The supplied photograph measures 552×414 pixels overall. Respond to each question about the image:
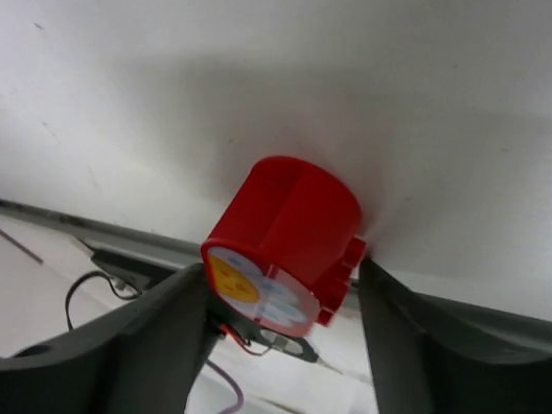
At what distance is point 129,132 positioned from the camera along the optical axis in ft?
0.497

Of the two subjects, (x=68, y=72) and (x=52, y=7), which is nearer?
(x=52, y=7)

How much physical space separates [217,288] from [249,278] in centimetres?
2.6

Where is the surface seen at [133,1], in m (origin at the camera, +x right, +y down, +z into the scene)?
(-0.033, -0.048, 0.098)

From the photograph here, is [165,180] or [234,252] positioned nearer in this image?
[234,252]

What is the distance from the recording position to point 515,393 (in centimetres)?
4.4

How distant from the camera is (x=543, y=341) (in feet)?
0.411

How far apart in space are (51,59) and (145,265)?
0.618 feet

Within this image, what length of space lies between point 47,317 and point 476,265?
572 millimetres

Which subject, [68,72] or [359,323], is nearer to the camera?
[68,72]

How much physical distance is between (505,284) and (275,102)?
8.4 centimetres

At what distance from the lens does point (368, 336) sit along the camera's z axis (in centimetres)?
12.2

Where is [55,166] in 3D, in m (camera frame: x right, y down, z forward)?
(-0.115, -0.021, 0.221)

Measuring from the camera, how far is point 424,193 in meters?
0.102

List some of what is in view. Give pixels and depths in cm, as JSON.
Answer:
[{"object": "red rounded lego", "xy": [294, 224], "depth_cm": 10.6}]

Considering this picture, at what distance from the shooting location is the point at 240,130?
0.386 feet

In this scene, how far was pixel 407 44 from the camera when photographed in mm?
73

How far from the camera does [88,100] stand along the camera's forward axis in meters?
0.146
